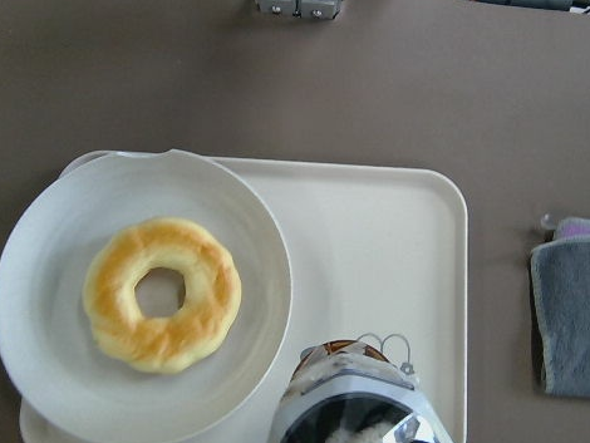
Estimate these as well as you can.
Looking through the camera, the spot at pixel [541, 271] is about 42.6 cm away.
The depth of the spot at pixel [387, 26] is 46.6 cm.
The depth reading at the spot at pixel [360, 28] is 46.6 cm.
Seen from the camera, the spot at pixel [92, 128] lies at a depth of 45.4 cm.
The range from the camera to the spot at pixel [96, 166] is 41.2 cm.
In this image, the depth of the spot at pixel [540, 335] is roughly 42.4 cm.
